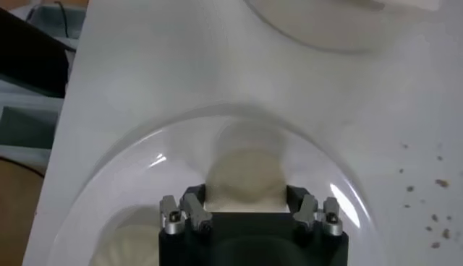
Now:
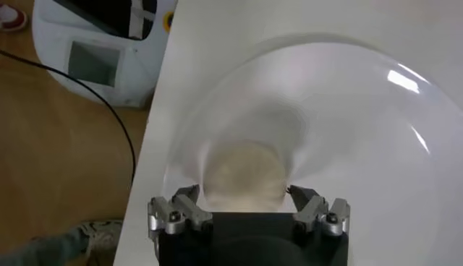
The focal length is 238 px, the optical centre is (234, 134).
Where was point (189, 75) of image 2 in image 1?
[82, 159]
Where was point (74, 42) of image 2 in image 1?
[5, 107]
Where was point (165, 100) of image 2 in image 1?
[55, 188]
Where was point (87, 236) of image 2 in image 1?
out of view
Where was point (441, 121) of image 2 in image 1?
[325, 177]
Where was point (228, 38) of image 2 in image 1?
[121, 118]
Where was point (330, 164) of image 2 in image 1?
hidden
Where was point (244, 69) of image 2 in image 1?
[129, 152]
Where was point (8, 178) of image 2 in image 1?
out of view
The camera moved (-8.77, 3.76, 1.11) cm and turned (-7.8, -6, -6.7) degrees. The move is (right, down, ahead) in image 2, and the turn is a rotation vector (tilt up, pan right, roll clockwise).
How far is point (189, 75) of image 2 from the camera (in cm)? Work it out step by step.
Same point in image 1: (82, 159)
Lens distortion: small
Corrected for the turn = (82, 159) rotated by (7.8, 6, 6.7) degrees = (115, 111)
Disparity in x = 115 - 189 = -74 px
Pixels from centre = 115 - 234 = -119 px
Depth = (focal length × move right - pixels from centre × move ahead) / disparity = (238 × (-8.77) - (-119) × 1.11) / (-74) = (-2087.26 - (-132.09)) / (-74) = -1955.17 / (-74) = 26.4 cm
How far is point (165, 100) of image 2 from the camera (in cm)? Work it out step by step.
Same point in image 1: (55, 188)
Lens distortion: small
Corrected for the turn = (55, 188) rotated by (7.8, 6, 6.7) degrees = (91, 134)
Disparity in x = 91 - 165 = -74 px
Pixels from centre = 91 - 234 = -143 px
Depth = (focal length × move right - pixels from centre × move ahead) / disparity = (238 × (-8.77) - (-143) × 1.11) / (-74) = (-2087.26 - (-158.73)) / (-74) = -1928.53 / (-74) = 26.1 cm
